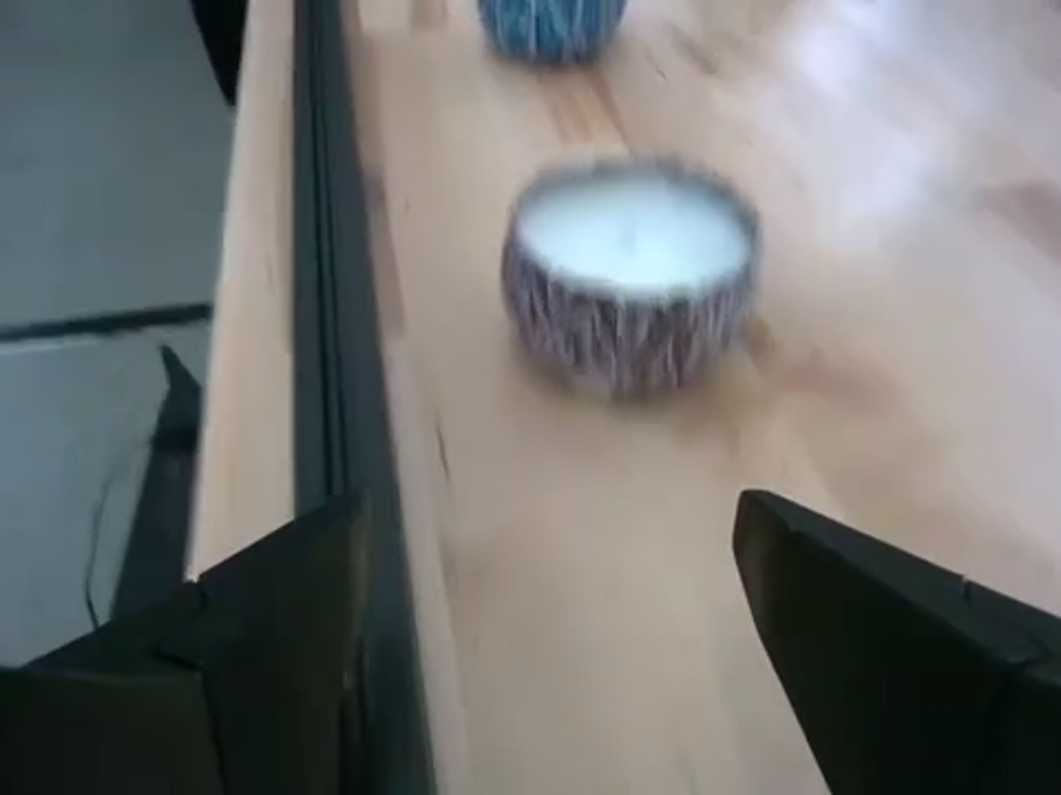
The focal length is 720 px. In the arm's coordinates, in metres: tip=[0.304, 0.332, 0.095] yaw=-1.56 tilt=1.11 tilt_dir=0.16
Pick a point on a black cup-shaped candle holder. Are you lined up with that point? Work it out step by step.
Black cup-shaped candle holder: pixel (633, 230)
Spot straight below the gripper: (603, 636)
Error right in the picture: about 0.021 m
Error up in the picture: about 0.082 m
Picture right, in the arm's axes = (cos(yaw), sin(yaw)) = (cos(-1.56), sin(-1.56)) = (0.011, -1.000)
Picture up, in the arm's axes = (-sin(yaw), cos(yaw)) = (1.000, 0.011)
Move = error right * picture right + error up * picture up = 0.021 * (0.011, -1.000) + 0.082 * (1.000, 0.011) = (0.082, -0.020) m
New position = tip + move = (0.304, 0.332) + (0.082, -0.020) = (0.386, 0.312) m
Distance to move = sqrt(0.082^2 + (-0.020)^2) = 0.084 m
Lined up (within 0.02 m)? 0.084 >= 0.02, so no
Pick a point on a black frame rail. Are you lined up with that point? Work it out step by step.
Black frame rail: pixel (343, 462)
Spot straight below the gripper: (603, 636)
Error right in the picture: about -0.048 m
Error up in the picture: about 0.034 m
Picture right, in the arm's axes = (cos(yaw), sin(yaw)) = (cos(-1.56), sin(-1.56)) = (0.011, -1.000)
Picture up, in the arm's axes = (-sin(yaw), cos(yaw)) = (1.000, 0.011)
Move = error right * picture right + error up * picture up = -0.048 * (0.011, -1.000) + 0.034 * (1.000, 0.011) = (0.033, 0.048) m
New position = tip + move = (0.304, 0.332) + (0.033, 0.048) = (0.337, 0.380) m
Distance to move = sqrt(0.033^2 + 0.048^2) = 0.058 m
Lined up (within 0.02 m)? 0.058 >= 0.02, so no
